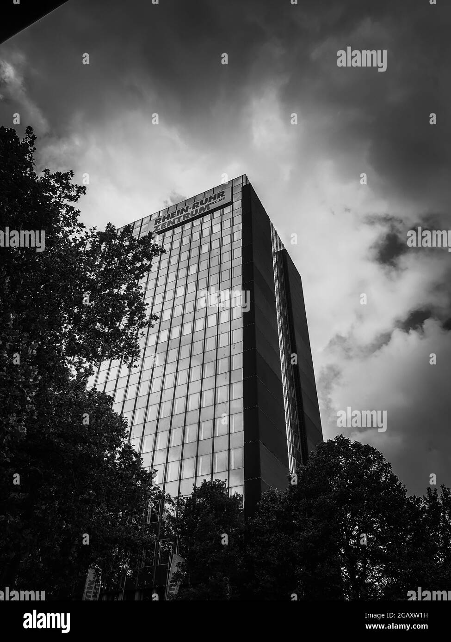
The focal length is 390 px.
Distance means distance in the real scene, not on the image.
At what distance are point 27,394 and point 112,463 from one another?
9.02m

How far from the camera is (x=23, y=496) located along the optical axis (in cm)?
1388

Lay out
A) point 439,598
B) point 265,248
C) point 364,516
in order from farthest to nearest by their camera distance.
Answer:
1. point 265,248
2. point 364,516
3. point 439,598

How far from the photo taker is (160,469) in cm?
4194

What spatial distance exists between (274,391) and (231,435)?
28.9 ft

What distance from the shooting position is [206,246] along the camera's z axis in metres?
61.3

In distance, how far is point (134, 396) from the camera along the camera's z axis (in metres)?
50.9

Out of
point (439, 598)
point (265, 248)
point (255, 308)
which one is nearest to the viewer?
point (439, 598)

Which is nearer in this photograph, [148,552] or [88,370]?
[88,370]

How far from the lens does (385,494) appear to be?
2192 cm

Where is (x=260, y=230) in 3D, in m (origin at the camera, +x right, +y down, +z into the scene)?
(5.49, -14.38, 62.38)

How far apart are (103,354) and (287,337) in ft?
157

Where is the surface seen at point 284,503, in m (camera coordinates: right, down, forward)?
(3.56, 11.01, 23.72)

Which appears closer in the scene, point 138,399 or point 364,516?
point 364,516

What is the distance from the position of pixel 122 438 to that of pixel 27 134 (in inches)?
568

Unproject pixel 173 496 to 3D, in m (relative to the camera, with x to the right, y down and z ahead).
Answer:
(-5.17, 17.35, 38.97)

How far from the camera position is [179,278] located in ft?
197

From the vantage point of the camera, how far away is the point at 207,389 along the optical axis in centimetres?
4497

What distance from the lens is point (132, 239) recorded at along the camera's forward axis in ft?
60.2

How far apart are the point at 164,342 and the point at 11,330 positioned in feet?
136

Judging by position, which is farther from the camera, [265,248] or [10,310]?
[265,248]

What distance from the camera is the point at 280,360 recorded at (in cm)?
5306
